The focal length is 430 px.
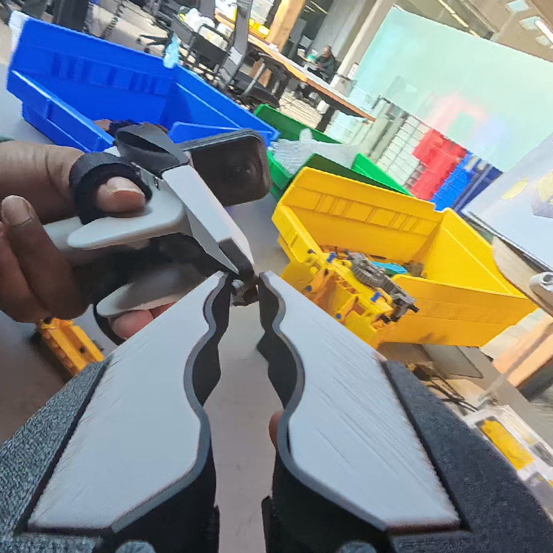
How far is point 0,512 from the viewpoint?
5.9 centimetres

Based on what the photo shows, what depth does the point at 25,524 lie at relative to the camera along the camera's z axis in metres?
0.057

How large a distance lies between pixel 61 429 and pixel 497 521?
73 mm

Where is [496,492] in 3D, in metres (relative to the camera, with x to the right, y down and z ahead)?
(0.034, 0.035, 0.067)

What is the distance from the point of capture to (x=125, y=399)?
0.081m

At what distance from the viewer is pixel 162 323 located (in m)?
0.105

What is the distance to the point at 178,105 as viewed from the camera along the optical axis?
0.723 m

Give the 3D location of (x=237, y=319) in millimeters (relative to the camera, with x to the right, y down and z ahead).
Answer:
(-39, 42, 399)

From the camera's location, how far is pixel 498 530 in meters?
0.062

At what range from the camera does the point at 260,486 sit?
0.846ft

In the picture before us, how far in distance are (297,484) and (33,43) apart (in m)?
0.577

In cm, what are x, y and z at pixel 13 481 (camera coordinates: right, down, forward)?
(-4.2, 3.3, 6.3)

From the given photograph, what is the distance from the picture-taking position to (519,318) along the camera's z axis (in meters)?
0.570

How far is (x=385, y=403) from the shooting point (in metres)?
0.084
